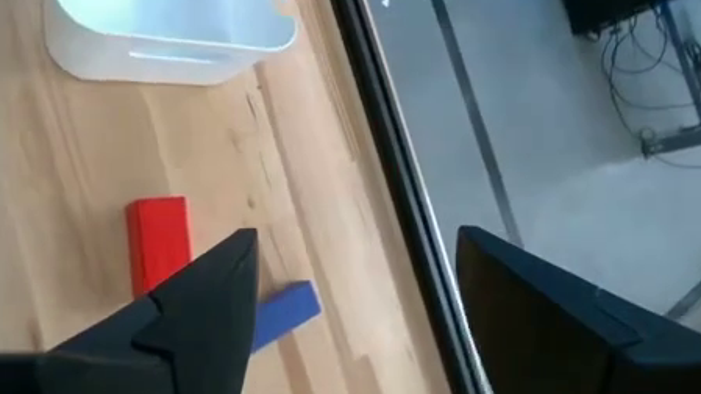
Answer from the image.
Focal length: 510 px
Seen from the camera, to align the gripper with the red block at (155, 214), should I move the red block at (155, 214) left or right?
Answer:
Right
Does dragging the white bin at (161, 16) rightward take it away from the middle of the image?
Answer:
No
